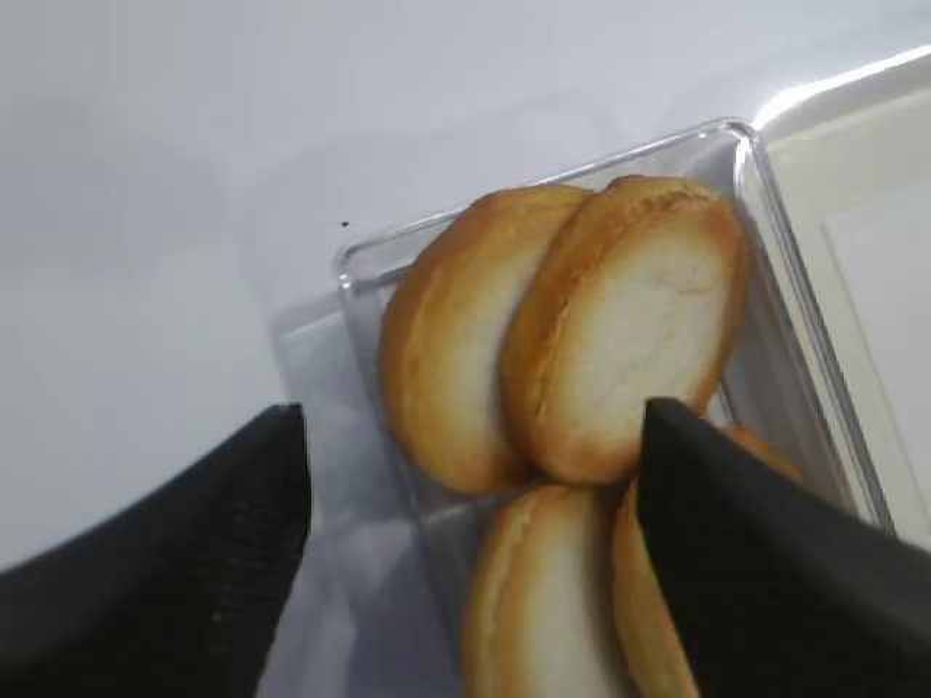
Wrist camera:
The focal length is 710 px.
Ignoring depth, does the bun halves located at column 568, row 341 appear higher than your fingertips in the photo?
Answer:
yes
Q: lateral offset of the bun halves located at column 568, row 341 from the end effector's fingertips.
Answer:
right: 26 millimetres
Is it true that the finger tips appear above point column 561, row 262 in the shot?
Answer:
no
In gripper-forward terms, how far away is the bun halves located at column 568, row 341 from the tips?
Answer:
approx. 70 millimetres
